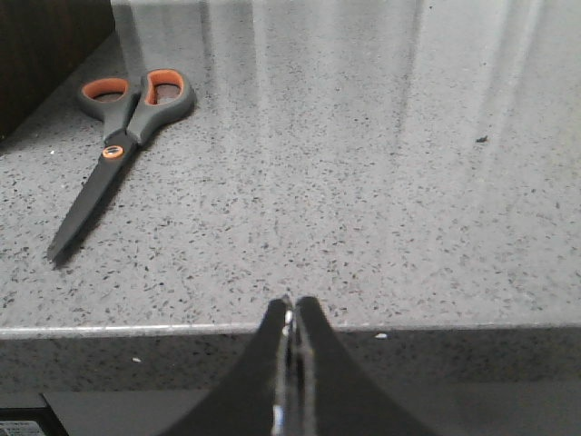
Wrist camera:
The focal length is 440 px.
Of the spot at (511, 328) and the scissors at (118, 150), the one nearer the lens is the spot at (511, 328).
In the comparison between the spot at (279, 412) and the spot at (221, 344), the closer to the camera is the spot at (279, 412).
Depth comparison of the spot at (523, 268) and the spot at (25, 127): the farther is the spot at (25, 127).
